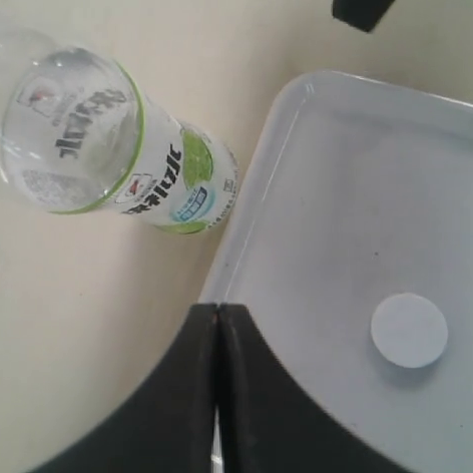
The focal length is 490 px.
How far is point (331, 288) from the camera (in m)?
0.30
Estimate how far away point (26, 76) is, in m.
0.15
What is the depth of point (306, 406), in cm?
7.5
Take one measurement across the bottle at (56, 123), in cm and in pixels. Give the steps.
True size: about 5.8 cm
Edge pixels: (28, 201), (84, 50)
Size in pixels = sqrt((84 - 28)^2 + (201 - 50)^2) = 161 px
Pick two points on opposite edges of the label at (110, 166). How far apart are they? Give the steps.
True size: about 5.4 cm
Edge pixels: (76, 213), (155, 106)
Size in pixels = sqrt((155 - 76)^2 + (213 - 106)^2) = 133 px
